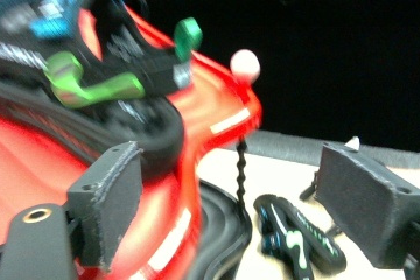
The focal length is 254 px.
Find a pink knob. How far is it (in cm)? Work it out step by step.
Location: (245, 64)
Edge pixels: (245, 49), (245, 82)
Size in pixels = 82 − 49 = 33 px
True size ≈ 3.5 cm
Distance from the camera = focal length × true size / size in pixels = 254 × 3.5 / 33 = 26.9 cm
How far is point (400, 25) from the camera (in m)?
1.086
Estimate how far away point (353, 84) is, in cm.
130.2
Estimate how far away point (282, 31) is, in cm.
125.8
